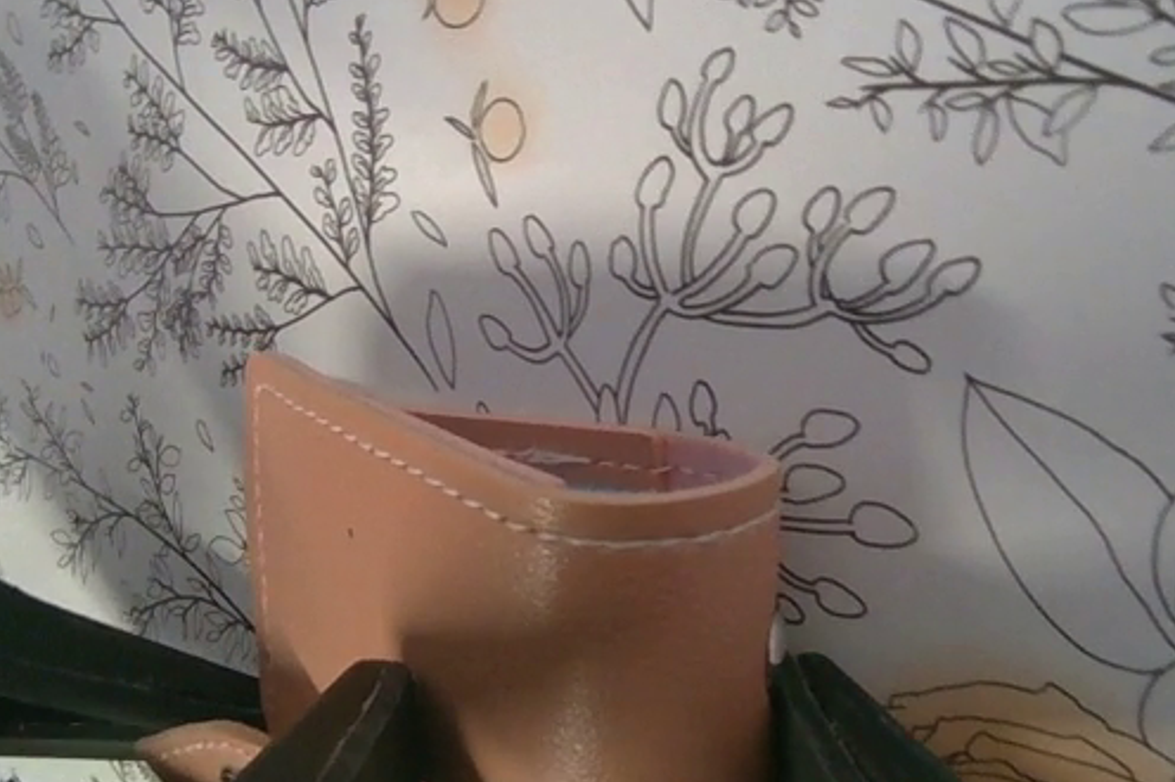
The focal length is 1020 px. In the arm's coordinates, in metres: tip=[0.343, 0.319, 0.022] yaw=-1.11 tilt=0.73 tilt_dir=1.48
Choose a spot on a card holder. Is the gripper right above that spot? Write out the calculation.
Card holder: at (569, 577)
Going straight down, the gripper lands at: (602, 711)
Error right in the image ≈ 0.011 m (measured in the arm's xy plane; from this camera angle, the point appears left of the landing spot)
Error up in the image ≈ 0.019 m
Image right, in the arm's axes = (cos(yaw), sin(yaw)) = (cos(-1.11), sin(-1.11)) = (0.445, -0.896)
Image up, in the arm's axes = (-sin(yaw), cos(yaw)) = (0.896, 0.445)
Move = error right × image right + error up × image up = 0.011 × (0.445, -0.896) + 0.019 × (0.896, 0.445) = (0.022, -0.001) m
Goal = tip + move = (0.343, 0.319) + (0.022, -0.001) = (0.365, 0.318) m
Distance to move = √(0.022² + (-0.001)²) = 0.022 m
Lined up (within 0.02 m)? 0.022 ≥ 0.02, so no
